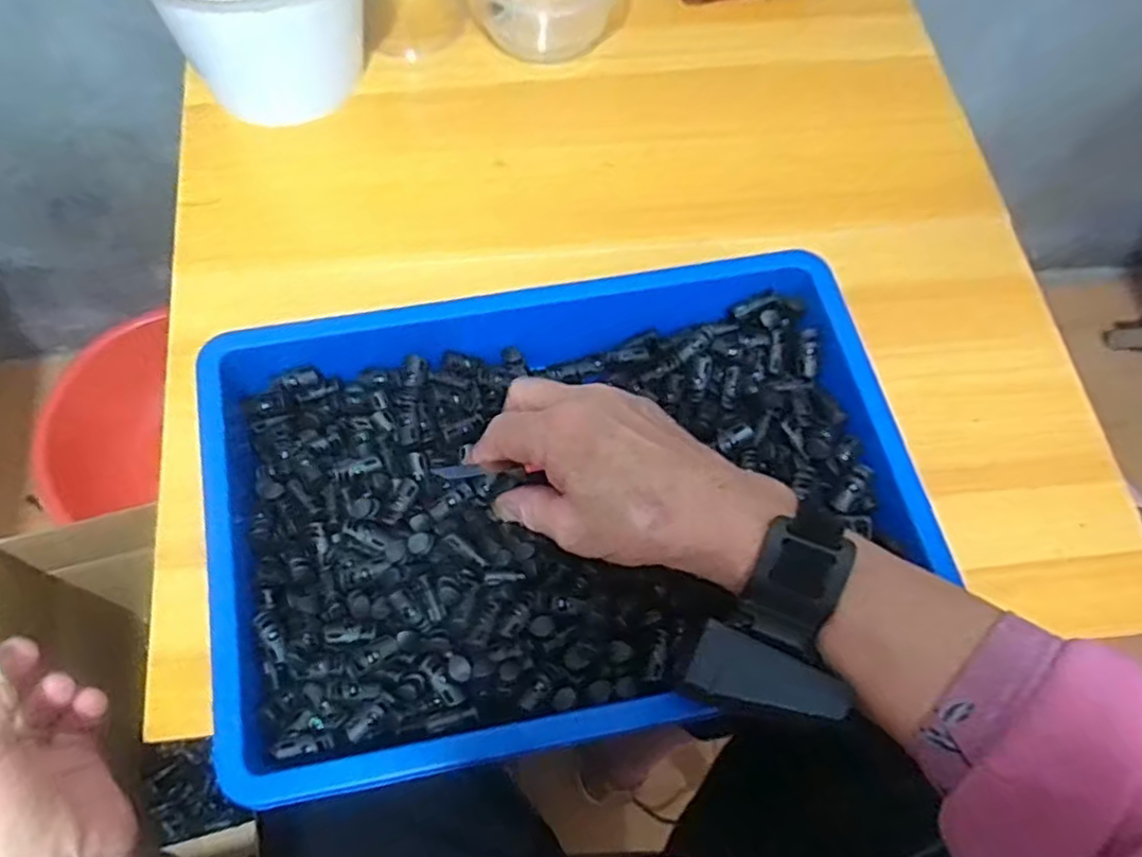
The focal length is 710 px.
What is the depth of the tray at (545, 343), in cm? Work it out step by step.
Edge pixels: (183, 697), (950, 546)
Real size ≈ 44.8 cm
Size in the image = √((950 - 183)² + (697 - 546)²) = 782 px
Distance = focal length · real size / size in the image = 710 · 44.8 / 782 = 40.7 cm
